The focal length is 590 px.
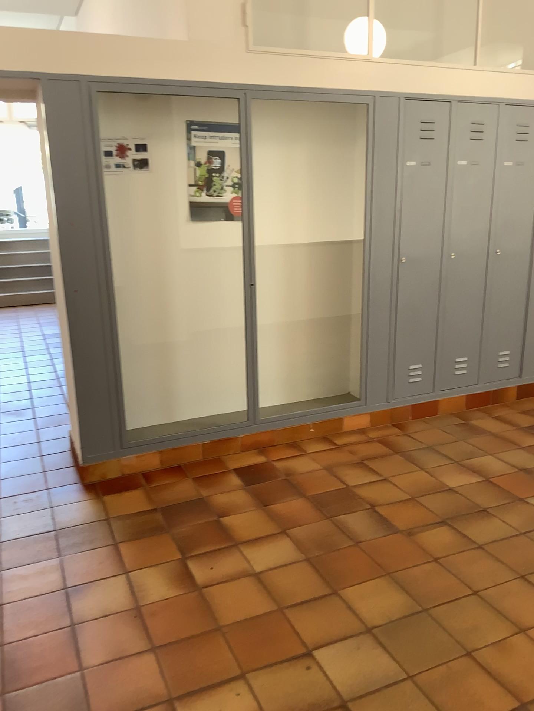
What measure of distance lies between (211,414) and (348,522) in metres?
1.43

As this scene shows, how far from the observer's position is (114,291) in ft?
11.8

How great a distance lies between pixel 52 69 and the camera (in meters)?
2.88

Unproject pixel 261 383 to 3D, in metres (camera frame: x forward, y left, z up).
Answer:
(4.20, 0.03, -0.25)

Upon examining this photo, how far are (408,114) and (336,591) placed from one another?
2905 mm

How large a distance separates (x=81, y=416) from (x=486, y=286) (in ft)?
9.73

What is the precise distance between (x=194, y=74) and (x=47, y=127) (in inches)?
32.1

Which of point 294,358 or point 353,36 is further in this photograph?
point 294,358

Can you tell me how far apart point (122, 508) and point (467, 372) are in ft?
8.97

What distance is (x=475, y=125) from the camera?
3982mm

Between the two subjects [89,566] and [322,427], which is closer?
[89,566]

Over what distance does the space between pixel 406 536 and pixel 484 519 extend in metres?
0.44

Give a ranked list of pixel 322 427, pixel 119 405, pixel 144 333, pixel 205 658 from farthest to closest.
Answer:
pixel 322 427
pixel 144 333
pixel 119 405
pixel 205 658

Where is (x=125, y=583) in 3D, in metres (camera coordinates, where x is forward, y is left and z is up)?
(2.51, 0.60, -1.00)

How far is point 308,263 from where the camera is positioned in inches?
163

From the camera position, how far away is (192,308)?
3.87 meters

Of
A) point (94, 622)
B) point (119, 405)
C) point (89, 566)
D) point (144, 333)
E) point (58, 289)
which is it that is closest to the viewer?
point (94, 622)

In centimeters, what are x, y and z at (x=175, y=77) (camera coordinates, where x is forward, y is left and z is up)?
(310, 47, 142)

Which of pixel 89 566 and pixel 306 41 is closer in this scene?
pixel 89 566

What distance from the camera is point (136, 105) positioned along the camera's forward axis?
11.2ft

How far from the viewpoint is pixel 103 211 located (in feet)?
10.3

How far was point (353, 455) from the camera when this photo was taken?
12.2ft

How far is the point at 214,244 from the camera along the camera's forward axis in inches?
151
